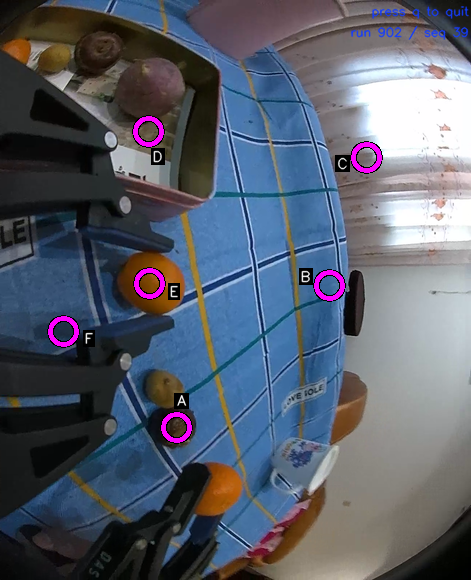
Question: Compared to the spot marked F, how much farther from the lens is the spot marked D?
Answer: About 3.3 cm

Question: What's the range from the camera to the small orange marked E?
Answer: About 11.0 cm

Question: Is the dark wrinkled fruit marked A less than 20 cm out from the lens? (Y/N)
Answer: Y

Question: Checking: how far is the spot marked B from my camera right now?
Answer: About 29.6 cm

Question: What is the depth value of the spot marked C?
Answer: About 91.3 cm

